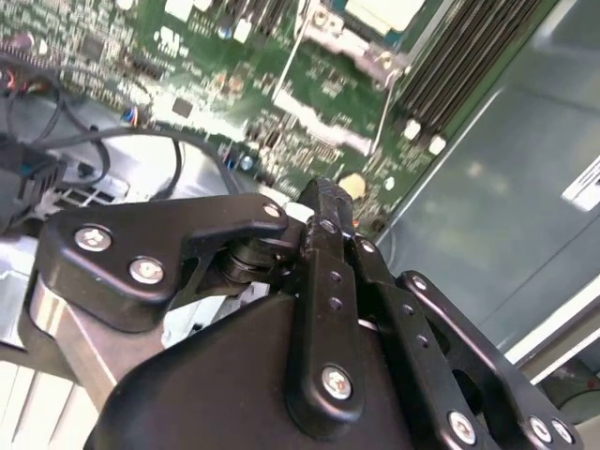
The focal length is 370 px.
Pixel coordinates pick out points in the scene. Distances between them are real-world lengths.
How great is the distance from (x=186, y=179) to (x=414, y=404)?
0.236 meters

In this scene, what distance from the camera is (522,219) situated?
0.171 m

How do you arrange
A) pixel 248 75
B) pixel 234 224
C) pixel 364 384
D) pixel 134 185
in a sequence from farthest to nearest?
pixel 134 185 > pixel 248 75 > pixel 234 224 > pixel 364 384

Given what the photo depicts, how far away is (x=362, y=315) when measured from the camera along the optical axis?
0.104 m

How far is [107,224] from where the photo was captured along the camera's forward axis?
0.074 m

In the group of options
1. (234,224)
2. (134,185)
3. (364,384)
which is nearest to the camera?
(364,384)

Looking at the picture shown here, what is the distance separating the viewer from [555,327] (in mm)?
132

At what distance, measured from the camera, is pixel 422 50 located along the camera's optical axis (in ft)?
0.721

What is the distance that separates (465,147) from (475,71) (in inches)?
1.82

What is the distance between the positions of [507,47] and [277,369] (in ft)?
0.789

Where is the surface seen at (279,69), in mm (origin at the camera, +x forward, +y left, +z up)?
(224, 11, 93)

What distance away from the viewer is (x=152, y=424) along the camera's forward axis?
0.049 metres

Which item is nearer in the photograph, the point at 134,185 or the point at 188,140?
the point at 188,140

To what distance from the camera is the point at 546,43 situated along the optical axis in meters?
0.210

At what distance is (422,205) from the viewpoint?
25.0 centimetres

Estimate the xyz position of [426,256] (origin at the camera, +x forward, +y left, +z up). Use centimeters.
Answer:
(22.3, -7.7, -2.0)

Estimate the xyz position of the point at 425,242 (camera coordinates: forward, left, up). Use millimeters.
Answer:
(230, -78, -12)

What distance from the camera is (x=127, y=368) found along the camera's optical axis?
62 mm

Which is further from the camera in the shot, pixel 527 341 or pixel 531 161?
pixel 531 161

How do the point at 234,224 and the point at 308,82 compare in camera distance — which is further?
the point at 308,82

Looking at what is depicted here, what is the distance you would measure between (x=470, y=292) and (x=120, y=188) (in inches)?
9.55

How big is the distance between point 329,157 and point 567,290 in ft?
0.518
